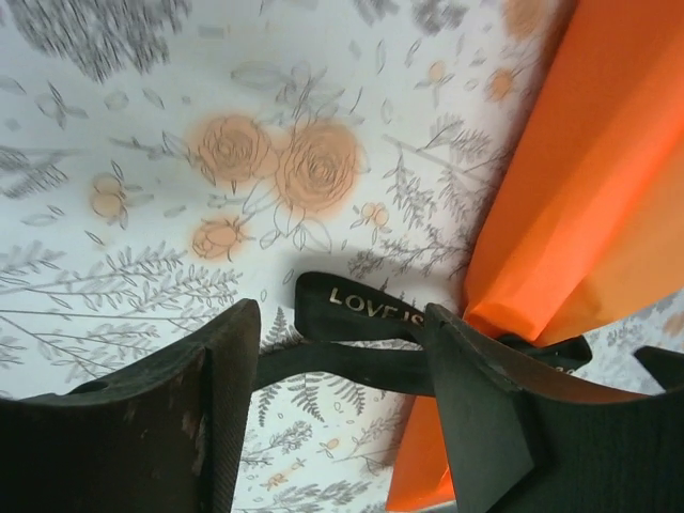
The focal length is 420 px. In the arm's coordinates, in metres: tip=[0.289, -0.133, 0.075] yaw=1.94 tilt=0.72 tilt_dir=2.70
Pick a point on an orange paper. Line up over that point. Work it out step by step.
Orange paper: at (580, 246)
Where the gripper would land: (270, 252)
Gap right in the image ≈ 0.141 m
Gap up in the image ≈ -0.003 m
Image right, in the arm's axes = (cos(yaw), sin(yaw)) = (cos(1.94), sin(1.94)) = (-0.361, 0.933)
Image up, in the arm's axes = (-sin(yaw), cos(yaw)) = (-0.933, -0.361)
Move = gap right × image right + gap up × image up = 0.141 × (-0.361, 0.933) + (-0.003) × (-0.933, -0.361) = (-0.048, 0.133) m
New position = tip + move = (0.289, -0.133) + (-0.048, 0.133) = (0.241, 0.000) m
Length of the move = √((-0.048)² + 0.133²) = 0.141 m
Lined up before moving (within 0.02 m)? 0.141 ≥ 0.02, so no
